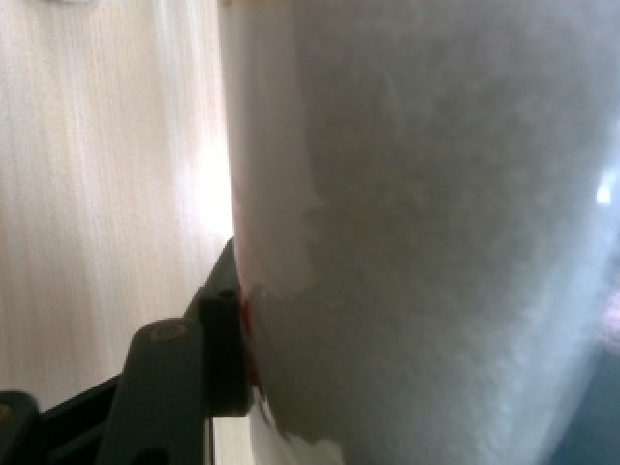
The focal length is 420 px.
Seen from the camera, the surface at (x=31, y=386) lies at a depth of 0.142 m.
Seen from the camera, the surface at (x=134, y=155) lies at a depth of 0.193 m.
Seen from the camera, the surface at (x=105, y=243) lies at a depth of 0.175 m.
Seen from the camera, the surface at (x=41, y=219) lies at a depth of 0.153 m.
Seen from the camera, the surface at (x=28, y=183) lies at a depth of 0.150 m.
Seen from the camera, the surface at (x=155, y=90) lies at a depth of 0.211 m.
